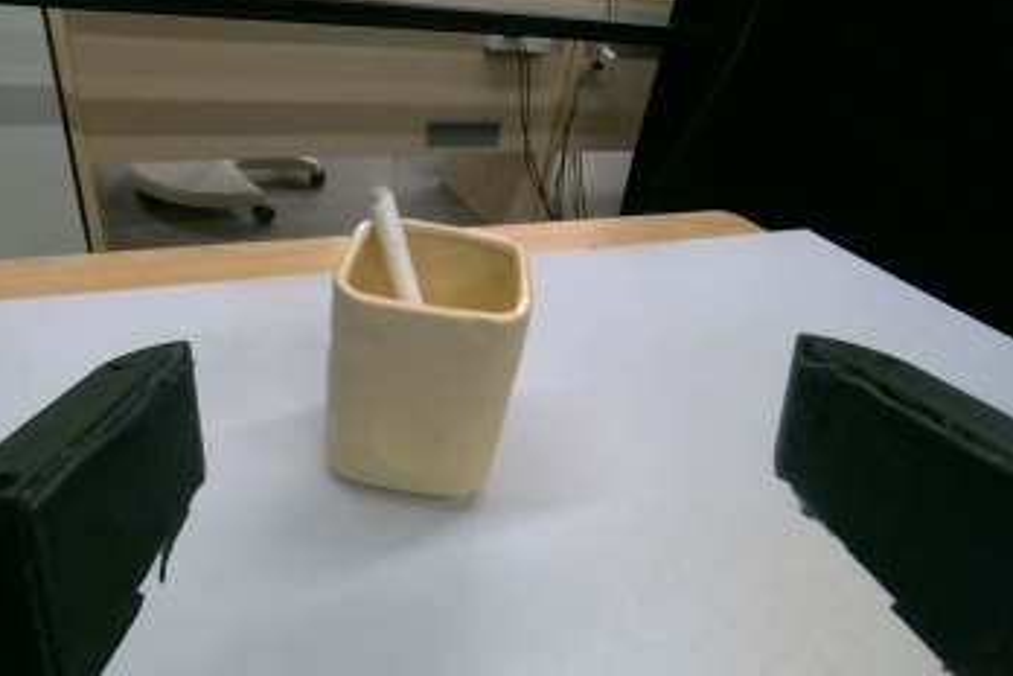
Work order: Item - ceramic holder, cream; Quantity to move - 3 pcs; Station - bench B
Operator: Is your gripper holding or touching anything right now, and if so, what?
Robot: No, your gripper is open and isn't holding or touching anything.
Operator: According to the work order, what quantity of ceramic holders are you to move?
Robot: 3 pcs
Operator: Can you tell how far the cup near (x=429, y=359) is from the camera? Reply in plain English.
Robot: Close to 25.5cm.
Operator: Tell me how wide the cup near (x=429, y=359) is. Reply in plain English.
Robot: Maybe 7.7cm.
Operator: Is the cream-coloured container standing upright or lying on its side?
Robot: It is standing upright.
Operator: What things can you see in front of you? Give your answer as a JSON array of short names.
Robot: ["cream-coloured square cup", "white stick-like object", "table with a white surface", "black gripper fingers", "dark cables", "chair base with casters"]
